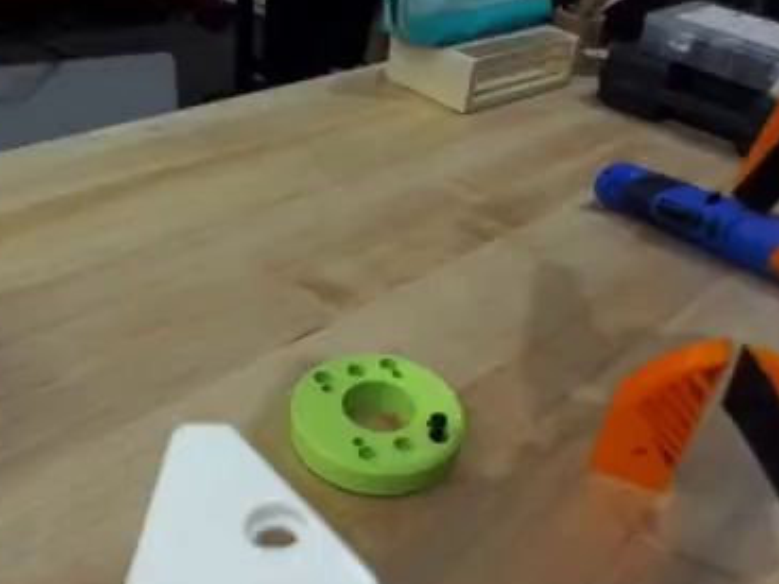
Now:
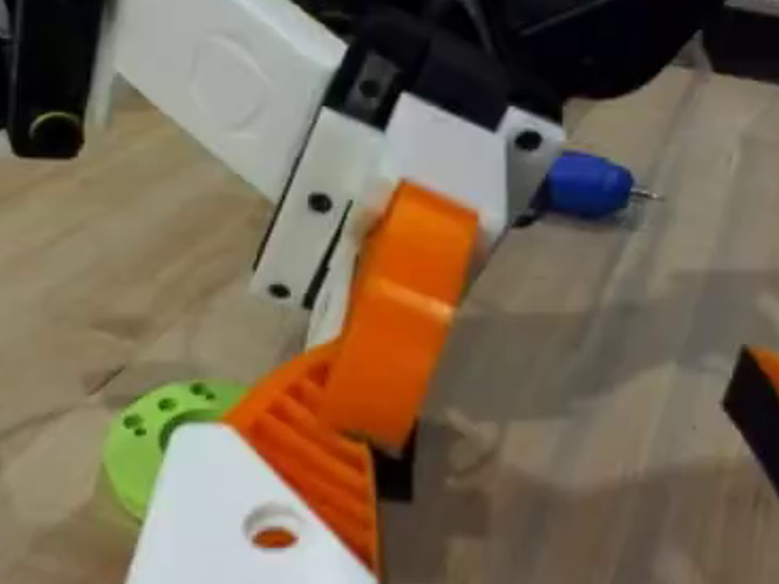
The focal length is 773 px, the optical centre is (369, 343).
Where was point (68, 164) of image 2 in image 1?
[306, 135]
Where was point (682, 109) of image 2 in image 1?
out of view
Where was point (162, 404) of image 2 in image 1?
[351, 369]
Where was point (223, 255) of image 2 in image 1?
[429, 248]
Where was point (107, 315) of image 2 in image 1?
[314, 277]
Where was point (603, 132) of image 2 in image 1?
out of view
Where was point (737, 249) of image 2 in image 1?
out of view
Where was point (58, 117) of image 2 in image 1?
moved
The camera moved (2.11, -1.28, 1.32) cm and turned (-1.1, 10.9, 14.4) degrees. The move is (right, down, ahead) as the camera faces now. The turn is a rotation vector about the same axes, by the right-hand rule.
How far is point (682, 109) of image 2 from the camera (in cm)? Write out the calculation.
Same point in image 1: out of view, so can't triangulate
Depth: about 79.3 cm
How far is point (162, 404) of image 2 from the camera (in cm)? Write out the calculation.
Same point in image 1: (351, 369)
Lens distortion: small
Corrected for the turn = (351, 369) rotated by (1.1, -10.9, -14.4) degrees = (208, 377)
Disparity in x = 208 - 162 = 46 px
Pixels from centre = 208 - 369 = -161 px
Depth = (focal length * move right - pixels from centre * move ahead) / disparity = (773 * 2.11 - (-161) * 1.32) / 46 = (1631.03 - (-212.52)) / 46 = 1843.55 / 46 = 40.1 cm
